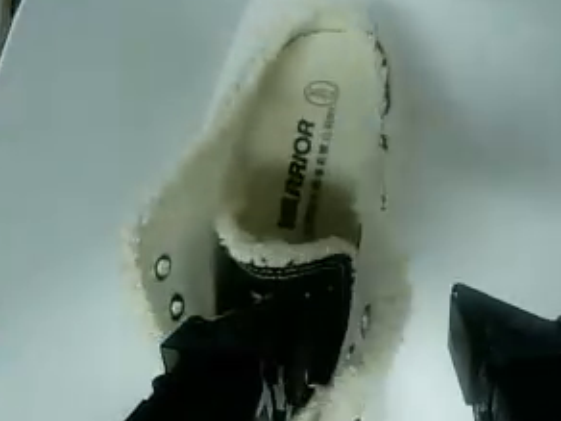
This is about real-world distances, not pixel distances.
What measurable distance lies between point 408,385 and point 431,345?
0.028 m

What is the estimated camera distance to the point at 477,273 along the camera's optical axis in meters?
0.185

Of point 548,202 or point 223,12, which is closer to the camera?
point 548,202

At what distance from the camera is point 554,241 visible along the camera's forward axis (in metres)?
0.169

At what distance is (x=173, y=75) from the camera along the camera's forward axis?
0.196m

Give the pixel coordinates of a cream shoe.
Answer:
(298,162)

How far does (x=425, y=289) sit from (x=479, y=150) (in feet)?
0.247

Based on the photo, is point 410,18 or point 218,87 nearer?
point 410,18

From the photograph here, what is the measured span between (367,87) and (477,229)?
0.091 m

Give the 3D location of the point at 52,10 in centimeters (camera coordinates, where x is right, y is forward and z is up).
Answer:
(-8.6, 11.6, 6.4)

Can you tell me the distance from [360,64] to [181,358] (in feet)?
0.426

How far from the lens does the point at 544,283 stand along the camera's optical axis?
17.2 centimetres

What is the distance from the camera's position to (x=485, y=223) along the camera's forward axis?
0.182 meters

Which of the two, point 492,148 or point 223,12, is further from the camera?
point 223,12

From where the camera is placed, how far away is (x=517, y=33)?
0.169 m

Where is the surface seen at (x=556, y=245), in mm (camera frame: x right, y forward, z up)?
(135, 169, -22)

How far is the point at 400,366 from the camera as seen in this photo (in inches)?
7.94

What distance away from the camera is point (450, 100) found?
18.5 centimetres
